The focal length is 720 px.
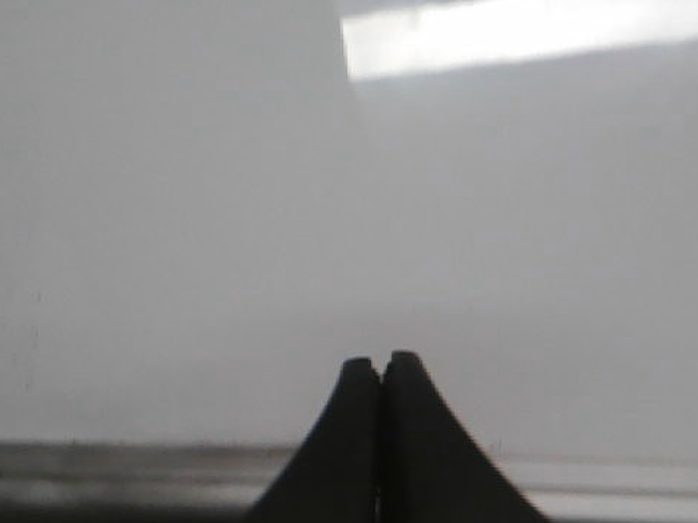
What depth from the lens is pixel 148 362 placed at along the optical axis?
9.51 inches

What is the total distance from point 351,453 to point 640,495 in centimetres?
14.7

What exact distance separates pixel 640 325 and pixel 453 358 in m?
0.056

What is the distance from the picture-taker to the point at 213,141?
250 millimetres

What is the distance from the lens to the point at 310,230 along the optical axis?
237 millimetres

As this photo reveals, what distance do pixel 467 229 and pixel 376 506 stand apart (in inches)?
6.09

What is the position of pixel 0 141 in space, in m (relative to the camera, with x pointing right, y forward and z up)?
(-0.127, 0.269, 0.044)

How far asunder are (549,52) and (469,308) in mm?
88

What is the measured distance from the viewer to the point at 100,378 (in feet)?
0.801

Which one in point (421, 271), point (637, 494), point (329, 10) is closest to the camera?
point (637, 494)

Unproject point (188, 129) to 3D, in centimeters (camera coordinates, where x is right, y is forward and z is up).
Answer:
(-5.6, 25.3, 4.6)

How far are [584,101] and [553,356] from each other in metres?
0.081

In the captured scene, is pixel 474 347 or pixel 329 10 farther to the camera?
pixel 329 10

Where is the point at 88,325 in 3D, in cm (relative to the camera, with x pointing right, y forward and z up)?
(-8.7, 24.8, -2.1)

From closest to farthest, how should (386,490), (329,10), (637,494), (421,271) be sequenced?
(386,490)
(637,494)
(421,271)
(329,10)

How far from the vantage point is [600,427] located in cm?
20.9

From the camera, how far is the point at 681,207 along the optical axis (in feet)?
0.700

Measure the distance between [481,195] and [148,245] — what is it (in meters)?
0.113

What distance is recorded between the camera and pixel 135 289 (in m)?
0.247

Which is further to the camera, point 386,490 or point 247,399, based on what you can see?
point 247,399

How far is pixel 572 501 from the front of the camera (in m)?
0.204

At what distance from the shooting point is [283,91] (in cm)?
24.7

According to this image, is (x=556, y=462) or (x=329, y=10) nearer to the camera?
(x=556, y=462)
